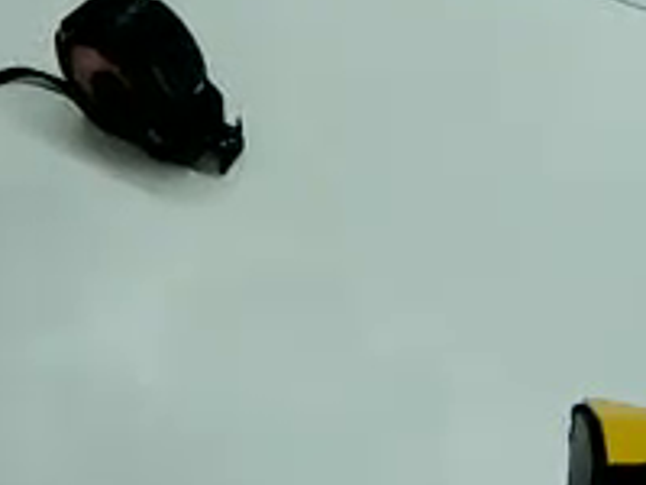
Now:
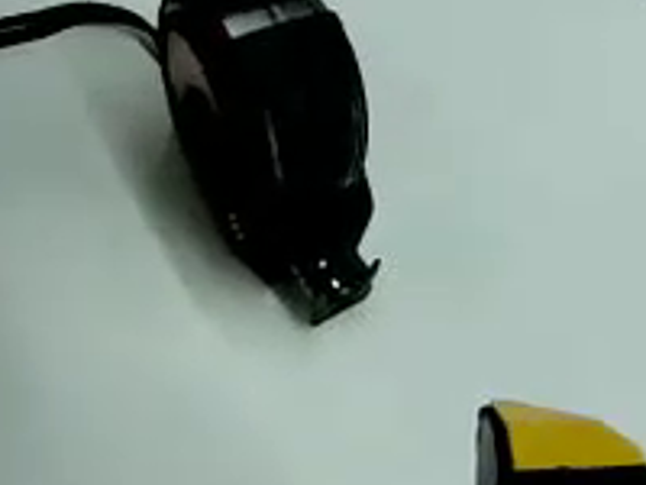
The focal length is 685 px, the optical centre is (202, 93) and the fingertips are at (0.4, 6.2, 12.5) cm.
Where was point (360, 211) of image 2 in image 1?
[216, 100]
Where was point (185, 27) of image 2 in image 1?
[82, 39]
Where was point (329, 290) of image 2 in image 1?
[222, 149]
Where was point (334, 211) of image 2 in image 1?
[202, 107]
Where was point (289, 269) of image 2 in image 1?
[196, 149]
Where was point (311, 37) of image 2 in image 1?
[152, 15]
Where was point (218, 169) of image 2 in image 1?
[130, 112]
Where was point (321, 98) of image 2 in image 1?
[172, 43]
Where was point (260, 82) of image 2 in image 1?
[139, 47]
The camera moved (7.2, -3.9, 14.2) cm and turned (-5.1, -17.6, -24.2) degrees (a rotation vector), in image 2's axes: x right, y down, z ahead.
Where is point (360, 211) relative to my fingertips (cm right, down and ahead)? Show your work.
Same point in image 1: (216, 100)
Lens distortion: small
With the camera's turn undone = (216, 100) rotated by (5.1, 17.6, 24.2) degrees = (437, 90)
Disparity in y = 90 - 211 = -121 px
Pixels from centre = 90 - 93 = -3 px
Depth = (focal length · move down - pixels from centre · move ahead) / disparity = (685 · (-3.9) - (-3) · 14.2) / (-121) = (-2671.5 - (-42.6)) / (-121) = -2628.9 / (-121) = 21.7 cm
Right of the camera = (x - centre x) · depth / focal length = (360 - 202) · 21.7 / 685 = 5.0 cm
Down from the camera = (y - centre y) · depth / focal length = (211 - 93) · 21.7 / 685 = 3.7 cm
From the fingertips = (right, down, depth) - fingertips = (5.0, 3.7, 21.7) - (0.4, 6.2, 12.5) = (4.6, -2.5, 9.2) cm
If I closed now, would that point be between the fingertips? no
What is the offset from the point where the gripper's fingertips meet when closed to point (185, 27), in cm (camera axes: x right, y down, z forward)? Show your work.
Same point in image 1: (82, 39)
Lens distortion: small
With the camera's turn undone = (82, 39) rotated by (5.1, 17.6, 24.2) degrees = (334, -22)
Disparity in x = 334 - 185 = 149 px
Pixels from centre = 334 - 202 = 132 px
Depth = (focal length · move right - pixels from centre · move ahead) / disparity = (685 · 7.2 - 132 · 14.2) / 149 = (4932 - 1874.4) / 149 = 3057.6 / 149 = 20.5 cm
Right of the camera = (x - centre x) · depth / focal length = (185 - 202) · 20.5 / 685 = -0.5 cm
Down from the camera = (y - centre y) · depth / focal length = (27 - 93) · 20.5 / 685 = -2.0 cm
From the fingertips = (right, down, depth) - fingertips = (-0.5, -2.0, 20.5) - (0.4, 6.2, 12.5) = (-0.9, -8.2, 8.0) cm
If I closed now, would that point be between the fingertips? no
